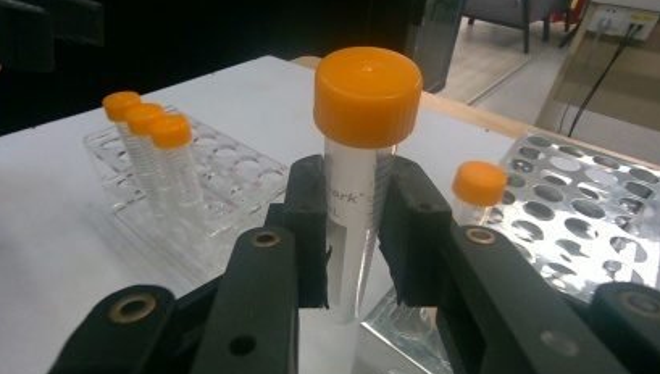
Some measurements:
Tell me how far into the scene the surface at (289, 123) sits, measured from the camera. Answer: 17.5 in.
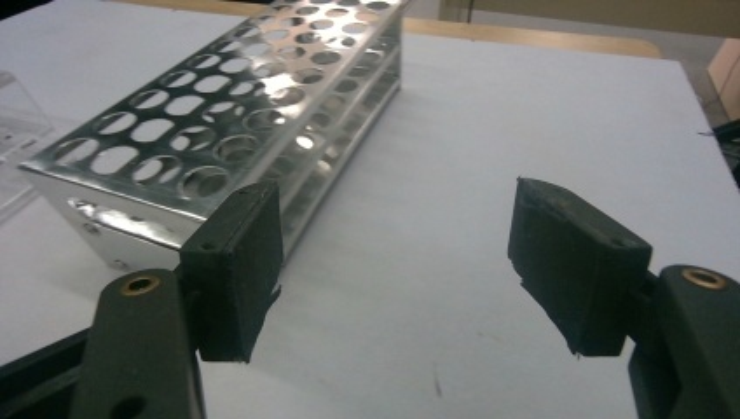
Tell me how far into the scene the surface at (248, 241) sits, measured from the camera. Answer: 3.1 in.
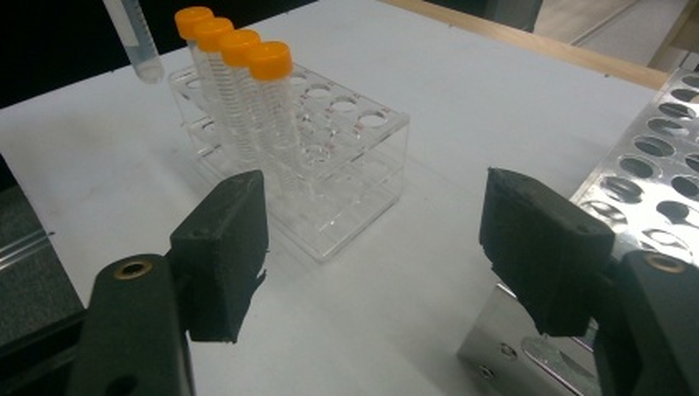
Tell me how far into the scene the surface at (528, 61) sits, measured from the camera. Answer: 16.1 in.
